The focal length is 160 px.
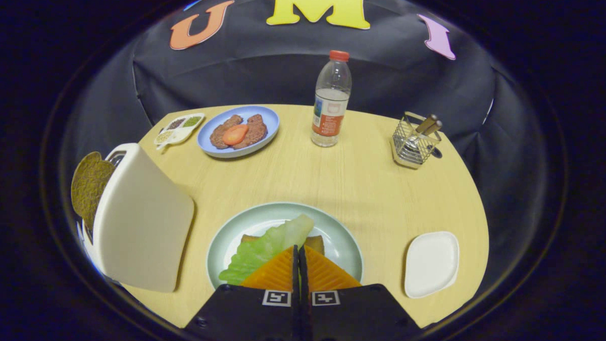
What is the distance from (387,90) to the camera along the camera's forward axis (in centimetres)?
50.2

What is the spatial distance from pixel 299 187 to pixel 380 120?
1.202 feet

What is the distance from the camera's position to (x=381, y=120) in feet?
1.457

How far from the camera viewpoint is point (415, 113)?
555 mm

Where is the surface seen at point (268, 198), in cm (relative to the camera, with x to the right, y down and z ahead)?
(-5.8, 5.4, 27.0)

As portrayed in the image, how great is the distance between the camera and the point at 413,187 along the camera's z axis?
28.6 centimetres

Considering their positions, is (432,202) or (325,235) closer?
(325,235)

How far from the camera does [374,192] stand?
280 millimetres

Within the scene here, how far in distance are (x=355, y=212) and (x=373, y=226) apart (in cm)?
4.3

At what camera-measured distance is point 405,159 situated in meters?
0.313

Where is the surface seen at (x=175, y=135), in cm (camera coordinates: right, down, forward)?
(-36.9, -12.2, 35.1)

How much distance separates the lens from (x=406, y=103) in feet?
1.732

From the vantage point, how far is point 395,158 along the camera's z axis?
32.7 cm

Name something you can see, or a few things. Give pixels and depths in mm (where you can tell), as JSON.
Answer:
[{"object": "greens", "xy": [264, 250]}, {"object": "bread", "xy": [313, 242], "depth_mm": 192}, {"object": "small divided dish", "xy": [179, 129], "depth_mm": 370}, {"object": "pale green plate", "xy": [343, 235], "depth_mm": 196}, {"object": "brown slice", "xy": [89, 184]}]

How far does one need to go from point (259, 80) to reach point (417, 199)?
660 mm

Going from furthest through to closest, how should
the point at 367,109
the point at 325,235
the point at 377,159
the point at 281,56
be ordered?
the point at 367,109, the point at 281,56, the point at 377,159, the point at 325,235

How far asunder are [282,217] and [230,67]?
0.632 meters

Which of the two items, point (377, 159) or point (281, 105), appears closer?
point (377, 159)
